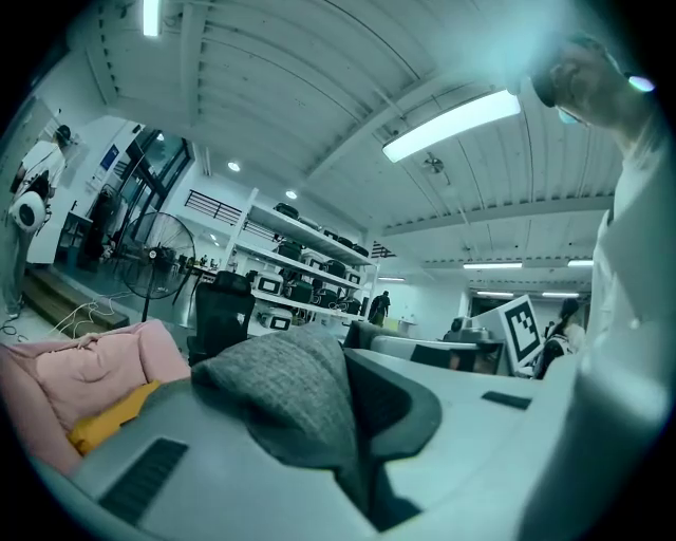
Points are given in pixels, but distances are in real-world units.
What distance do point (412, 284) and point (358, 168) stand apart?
4631 millimetres

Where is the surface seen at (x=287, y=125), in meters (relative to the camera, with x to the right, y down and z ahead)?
(-0.589, -1.713, 1.466)

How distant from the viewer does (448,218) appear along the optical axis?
226.5cm

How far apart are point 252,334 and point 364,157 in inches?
94.14

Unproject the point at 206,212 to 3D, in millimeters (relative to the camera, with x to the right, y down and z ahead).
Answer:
(-5782, -2487, 5665)

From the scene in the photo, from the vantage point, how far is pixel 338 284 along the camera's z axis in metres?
2.46

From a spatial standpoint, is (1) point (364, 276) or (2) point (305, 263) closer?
(2) point (305, 263)

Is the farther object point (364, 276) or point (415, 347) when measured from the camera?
point (364, 276)

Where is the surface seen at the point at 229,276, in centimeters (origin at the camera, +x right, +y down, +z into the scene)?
(-88.7, 6.0, 116.9)

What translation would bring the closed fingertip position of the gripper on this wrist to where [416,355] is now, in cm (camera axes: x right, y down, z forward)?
(6.6, 2.7, 1.9)

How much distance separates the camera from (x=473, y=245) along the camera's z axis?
276.5 centimetres

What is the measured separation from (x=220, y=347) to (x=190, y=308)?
88.17 inches

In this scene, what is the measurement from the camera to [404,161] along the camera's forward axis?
163.2 cm

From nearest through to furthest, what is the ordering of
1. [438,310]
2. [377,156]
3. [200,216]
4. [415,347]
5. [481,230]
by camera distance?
[415,347] < [377,156] < [481,230] < [438,310] < [200,216]

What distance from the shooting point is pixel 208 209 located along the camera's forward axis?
5715 millimetres

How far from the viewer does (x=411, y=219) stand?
2758 millimetres

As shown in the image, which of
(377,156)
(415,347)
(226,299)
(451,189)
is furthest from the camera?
(377,156)

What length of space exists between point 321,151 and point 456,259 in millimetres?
4018

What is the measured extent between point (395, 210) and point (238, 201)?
22.685ft

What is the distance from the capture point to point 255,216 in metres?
1.74

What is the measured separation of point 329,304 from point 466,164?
2.44 meters

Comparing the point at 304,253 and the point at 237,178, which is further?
the point at 237,178

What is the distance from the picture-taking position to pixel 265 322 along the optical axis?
1647 mm

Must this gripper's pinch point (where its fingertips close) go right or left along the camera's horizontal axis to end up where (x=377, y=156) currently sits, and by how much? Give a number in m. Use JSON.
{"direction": "right", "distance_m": 0.486}

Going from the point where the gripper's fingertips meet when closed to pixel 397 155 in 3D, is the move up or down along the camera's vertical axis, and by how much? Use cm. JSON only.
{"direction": "up", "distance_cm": 111.2}

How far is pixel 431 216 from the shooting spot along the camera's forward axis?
8.071 feet

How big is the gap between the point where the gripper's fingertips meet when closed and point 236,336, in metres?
1.46
